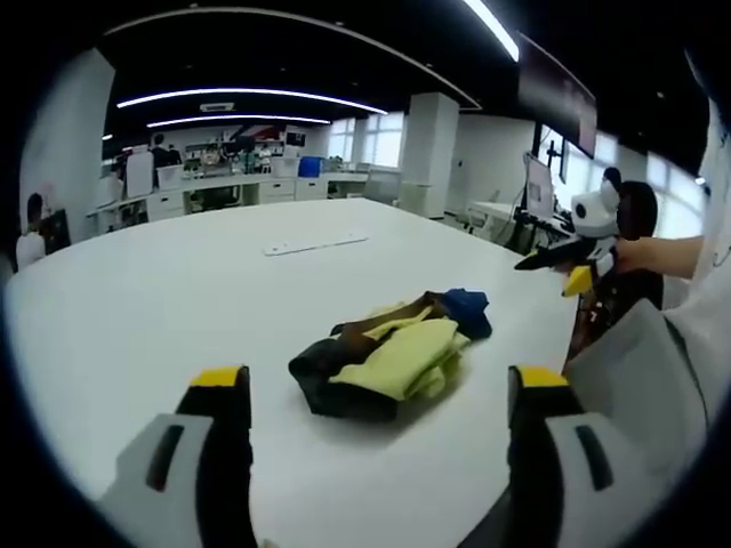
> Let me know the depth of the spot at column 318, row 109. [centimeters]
Approx. 562.0 cm.
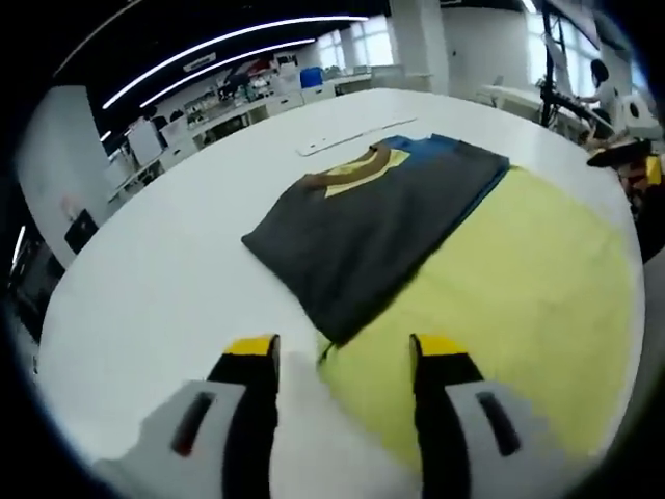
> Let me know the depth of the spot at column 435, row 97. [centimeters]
Approx. 69.2 cm.
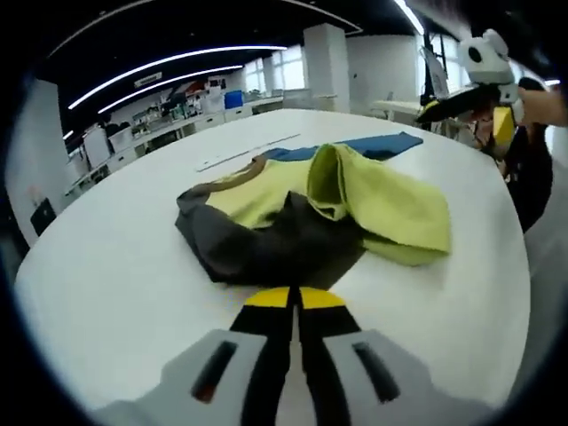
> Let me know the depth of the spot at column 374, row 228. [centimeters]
Approx. 14.7 cm.
